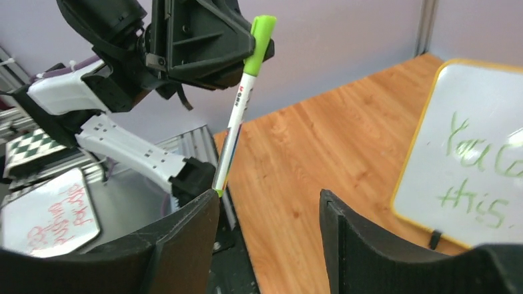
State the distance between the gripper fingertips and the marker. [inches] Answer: ~4.7in
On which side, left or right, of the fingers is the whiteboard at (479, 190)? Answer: right
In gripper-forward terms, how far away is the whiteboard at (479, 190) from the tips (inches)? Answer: ~6.5in
